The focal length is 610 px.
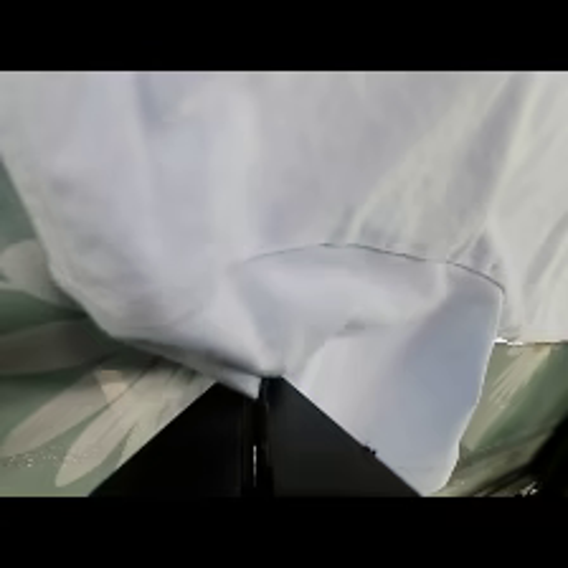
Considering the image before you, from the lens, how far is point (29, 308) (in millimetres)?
119

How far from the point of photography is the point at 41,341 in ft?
0.408

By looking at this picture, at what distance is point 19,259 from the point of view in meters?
0.112

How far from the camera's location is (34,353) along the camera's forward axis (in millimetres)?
125
